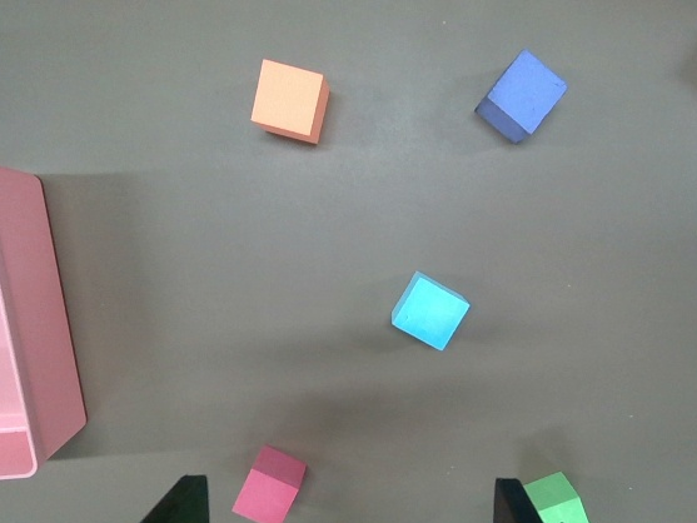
**How would the gripper need to translate, in its own coordinates, for its tips to touch the block @ (526, 93) in inches? No need to be exact.**
Estimate: 6 inches right, 10 inches up and 13 inches forward.

